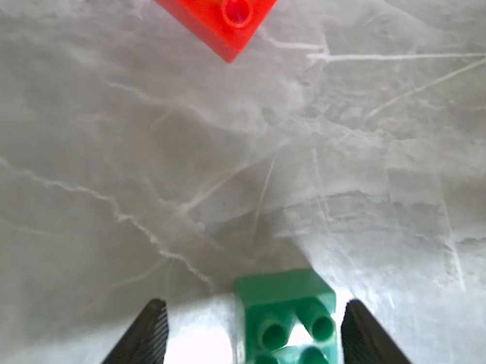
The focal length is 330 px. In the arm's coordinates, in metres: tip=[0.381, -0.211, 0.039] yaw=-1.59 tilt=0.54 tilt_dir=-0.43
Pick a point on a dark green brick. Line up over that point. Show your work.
Dark green brick: at (286, 344)
Spot straight below the gripper: (248, 306)
Error right in the image ~ 0.011 m
Error up in the image ~ -0.010 m
Image right, in the arm's axes = (cos(yaw), sin(yaw)) = (cos(-1.59), sin(-1.59)) = (-0.019, -1.000)
Image up, in the arm's axes = (-sin(yaw), cos(yaw)) = (1.000, -0.019)
Move = error right * image right + error up * image up = 0.011 * (-0.019, -1.000) + (-0.010) * (1.000, -0.019) = (-0.010, -0.011) m
Goal = tip + move = (0.381, -0.211) + (-0.010, -0.011) = (0.371, -0.222) m
Length of the move = sqrt((-0.010)**2 + (-0.011)**2) = 0.015 m
Lined up already (within 0.02 m)? 0.015 < 0.02, so yes
